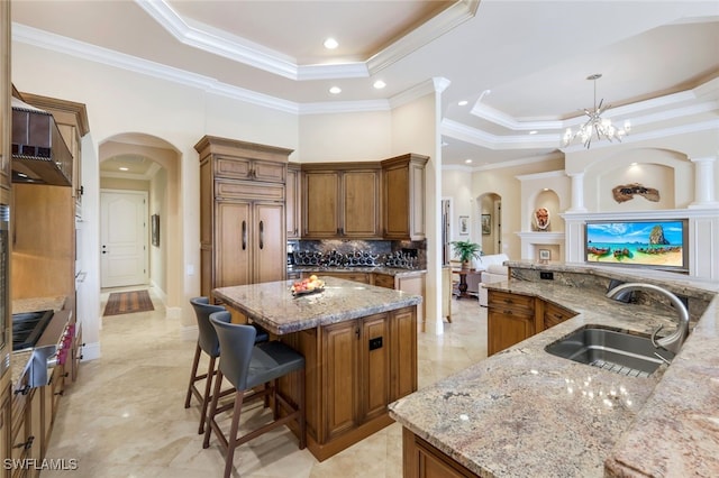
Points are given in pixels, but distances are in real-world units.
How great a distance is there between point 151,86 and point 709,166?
8.79 metres

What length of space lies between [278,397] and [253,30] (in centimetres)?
382

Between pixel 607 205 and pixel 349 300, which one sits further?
pixel 607 205

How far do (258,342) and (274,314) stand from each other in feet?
2.10

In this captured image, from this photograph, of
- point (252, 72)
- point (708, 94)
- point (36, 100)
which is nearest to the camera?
point (36, 100)

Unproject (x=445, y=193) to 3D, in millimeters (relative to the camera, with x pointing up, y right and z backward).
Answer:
(1297, 2451, -9422)

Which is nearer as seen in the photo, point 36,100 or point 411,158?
point 36,100

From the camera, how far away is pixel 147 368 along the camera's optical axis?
347cm

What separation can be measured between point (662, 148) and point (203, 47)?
784 centimetres

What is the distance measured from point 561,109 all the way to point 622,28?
3159 millimetres

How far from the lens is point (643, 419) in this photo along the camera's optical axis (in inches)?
25.5

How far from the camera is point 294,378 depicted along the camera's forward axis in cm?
232

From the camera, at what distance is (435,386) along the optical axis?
1.15 meters

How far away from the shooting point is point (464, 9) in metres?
3.14

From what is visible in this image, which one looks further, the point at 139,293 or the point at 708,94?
the point at 139,293

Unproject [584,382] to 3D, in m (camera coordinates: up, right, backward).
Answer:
(-0.50, 0.79, -1.16)

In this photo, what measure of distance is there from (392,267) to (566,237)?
4943 mm

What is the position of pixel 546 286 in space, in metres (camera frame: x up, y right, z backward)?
(-0.44, 1.73, -3.05)

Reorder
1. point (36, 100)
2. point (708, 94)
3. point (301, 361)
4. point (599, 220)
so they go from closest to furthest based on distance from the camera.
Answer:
point (301, 361)
point (36, 100)
point (708, 94)
point (599, 220)

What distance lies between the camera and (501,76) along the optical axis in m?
4.34

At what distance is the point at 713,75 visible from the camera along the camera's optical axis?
15.9 feet

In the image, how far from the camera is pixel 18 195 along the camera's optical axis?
2.68 metres

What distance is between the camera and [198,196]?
445 centimetres
